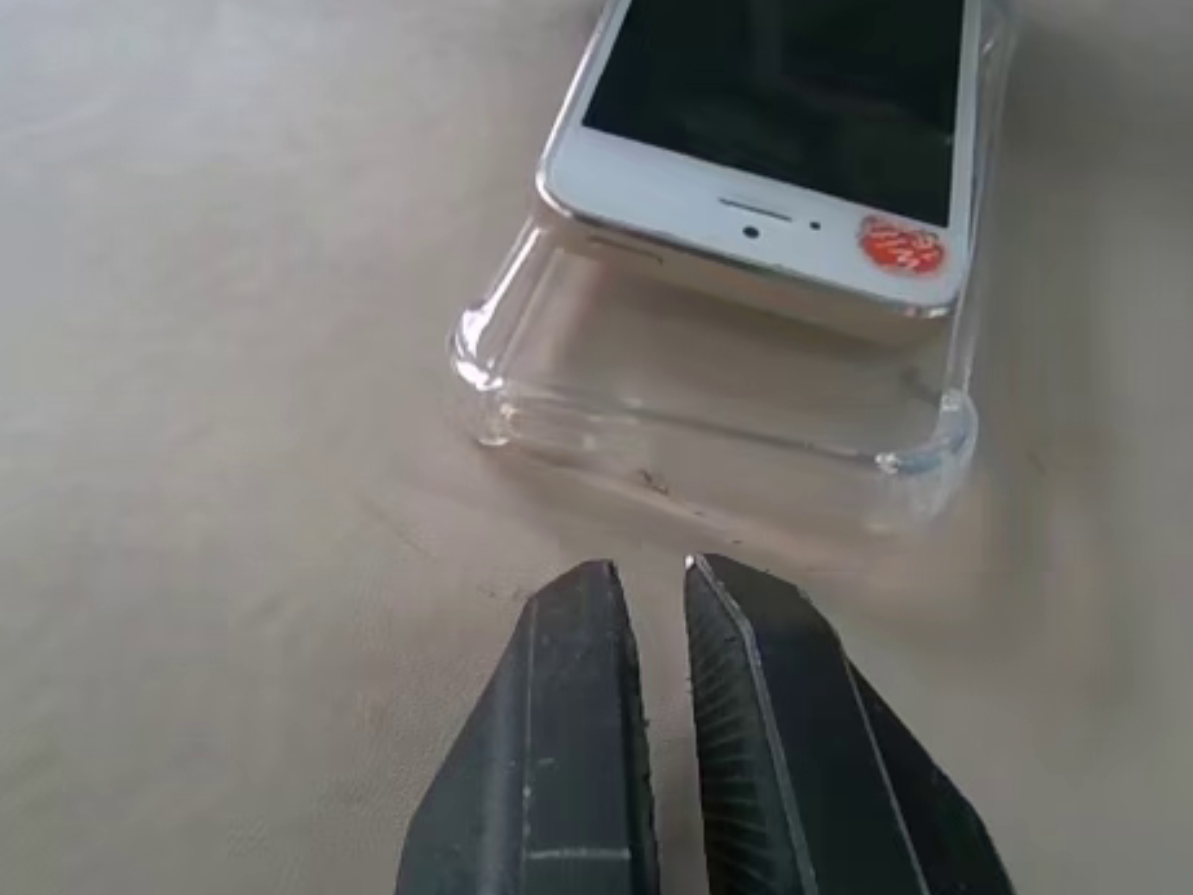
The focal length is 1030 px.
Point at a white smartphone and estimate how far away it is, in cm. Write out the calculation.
Location: (769, 115)
Opposite edges: (567, 99), (973, 113)
Size in the image = √((973 − 567)² + (113 − 99)²) = 406 px
True size ≈ 5.6 cm
Distance = focal length × true size ÷ size in the image = 1030 × 5.6 ÷ 406 = 14.2 cm
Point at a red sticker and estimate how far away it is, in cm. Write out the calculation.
Location: (912, 252)
Opposite edges: (860, 236), (944, 260)
Size in the image = √((944 − 860)² + (260 − 236)²) = 87 px
True size ≈ 1.0 cm
Distance = focal length × true size ÷ size in the image = 1030 × 1.0 ÷ 87 = 11.8 cm
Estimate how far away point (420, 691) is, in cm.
10.0
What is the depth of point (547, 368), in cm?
12.3
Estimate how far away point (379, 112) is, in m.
0.156
